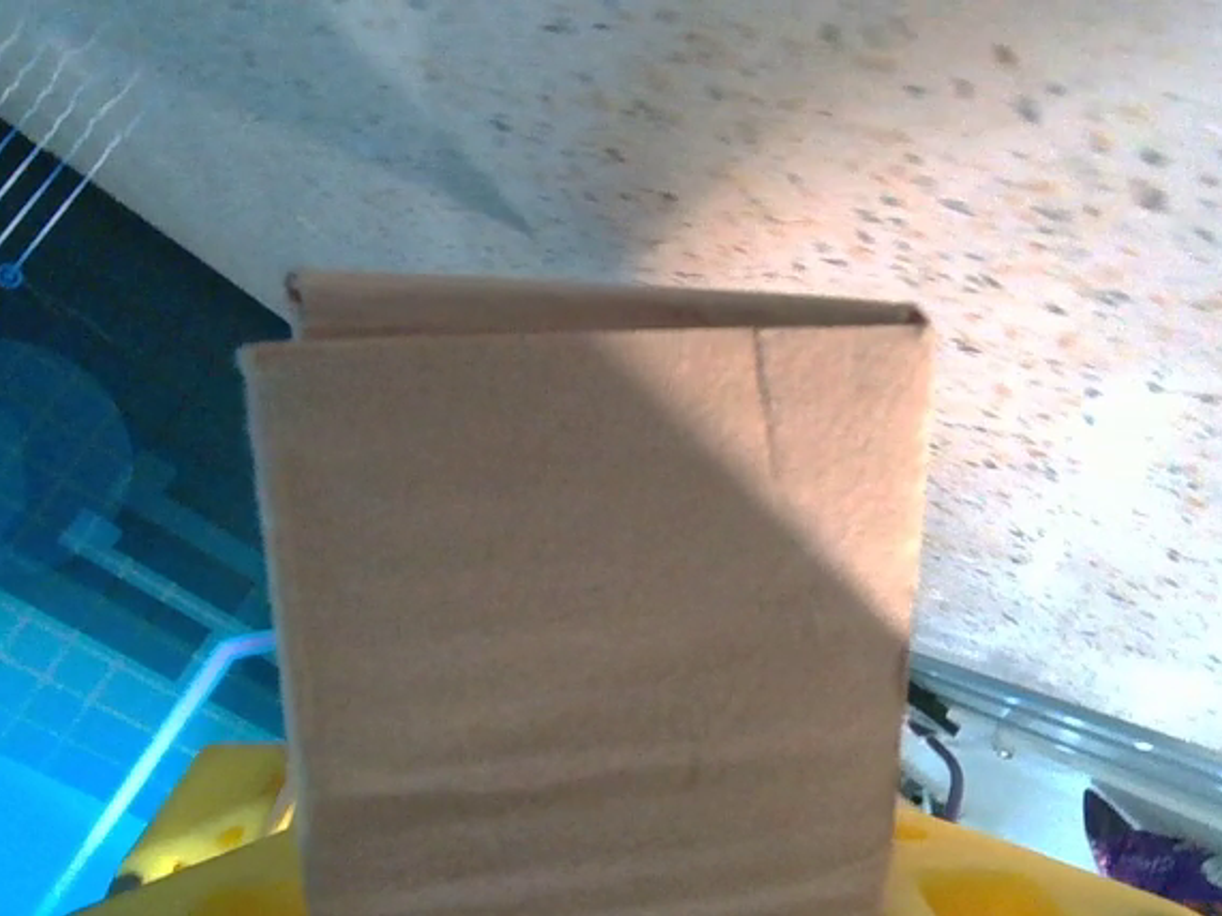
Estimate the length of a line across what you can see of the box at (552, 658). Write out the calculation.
True size ≈ 4.1 cm
Opposite edges: (279, 648), (905, 672)
Size in pixels = √((905 − 279)² + (672 − 648)²) = 626 px
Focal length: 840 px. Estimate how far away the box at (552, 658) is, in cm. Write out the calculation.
Distance from the camera = focal length × true size / size in pixels = 840 × 4.1 / 626 = 5.5 cm
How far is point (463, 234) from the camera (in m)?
0.23
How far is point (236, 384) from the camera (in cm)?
69.0
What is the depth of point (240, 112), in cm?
25.0
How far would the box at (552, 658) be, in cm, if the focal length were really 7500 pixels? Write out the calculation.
Distance from the camera = focal length × true size / size in pixels = 7500 × 4.1 / 626 = 49.1 cm
